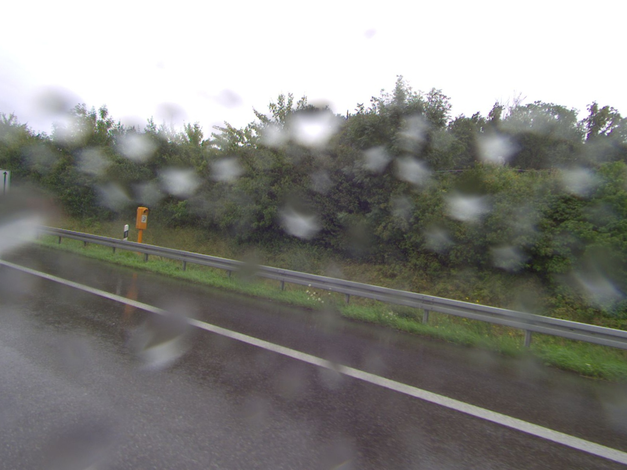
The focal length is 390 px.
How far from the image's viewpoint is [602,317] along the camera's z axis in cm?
939

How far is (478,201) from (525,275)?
246cm

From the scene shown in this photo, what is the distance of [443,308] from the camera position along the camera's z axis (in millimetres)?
8181

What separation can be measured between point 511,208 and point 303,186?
7342 millimetres

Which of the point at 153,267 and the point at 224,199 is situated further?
the point at 224,199

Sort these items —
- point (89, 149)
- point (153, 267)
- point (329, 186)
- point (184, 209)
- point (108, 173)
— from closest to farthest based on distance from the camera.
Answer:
point (153, 267), point (329, 186), point (184, 209), point (108, 173), point (89, 149)

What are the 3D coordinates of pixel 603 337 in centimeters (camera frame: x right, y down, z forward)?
(516, 176, 678)

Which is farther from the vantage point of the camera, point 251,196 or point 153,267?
point 251,196

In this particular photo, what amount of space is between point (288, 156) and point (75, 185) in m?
15.1

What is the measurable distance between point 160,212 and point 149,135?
12.3ft

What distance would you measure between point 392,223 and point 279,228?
462 centimetres

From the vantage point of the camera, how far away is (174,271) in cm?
1248

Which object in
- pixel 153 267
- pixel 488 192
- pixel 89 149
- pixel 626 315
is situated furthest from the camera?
pixel 89 149

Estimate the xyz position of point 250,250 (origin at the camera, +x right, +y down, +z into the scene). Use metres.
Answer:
(-2.65, 0.65, 16.18)

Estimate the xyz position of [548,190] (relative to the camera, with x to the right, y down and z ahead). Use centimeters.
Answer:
(671, -121, 1097)

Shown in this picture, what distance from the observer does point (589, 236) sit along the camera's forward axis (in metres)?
9.45

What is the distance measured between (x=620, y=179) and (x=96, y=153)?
25.7 m

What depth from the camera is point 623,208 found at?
31.2 ft

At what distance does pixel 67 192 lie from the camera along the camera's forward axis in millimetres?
23239

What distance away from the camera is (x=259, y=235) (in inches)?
637

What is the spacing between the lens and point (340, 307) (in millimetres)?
9199

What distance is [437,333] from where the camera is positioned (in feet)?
25.7

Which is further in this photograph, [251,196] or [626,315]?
[251,196]
